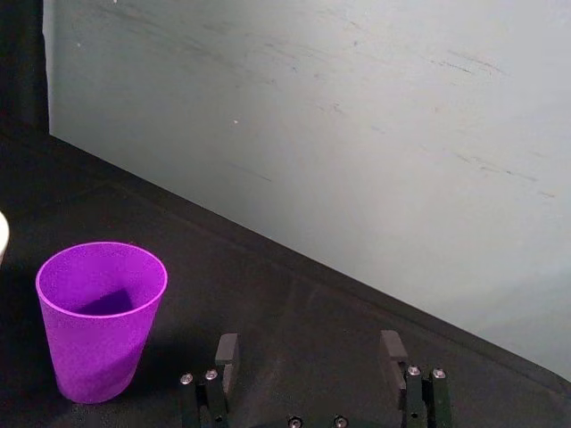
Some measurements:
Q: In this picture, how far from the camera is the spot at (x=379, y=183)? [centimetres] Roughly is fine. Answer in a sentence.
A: The range from the camera to the spot at (x=379, y=183) is 66 cm.
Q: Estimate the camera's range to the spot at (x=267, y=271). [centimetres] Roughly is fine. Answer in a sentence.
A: The camera sees the spot at (x=267, y=271) at a depth of 38 cm.
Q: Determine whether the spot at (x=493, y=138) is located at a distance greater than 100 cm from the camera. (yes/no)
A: no
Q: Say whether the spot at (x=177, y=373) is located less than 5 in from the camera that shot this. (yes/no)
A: no
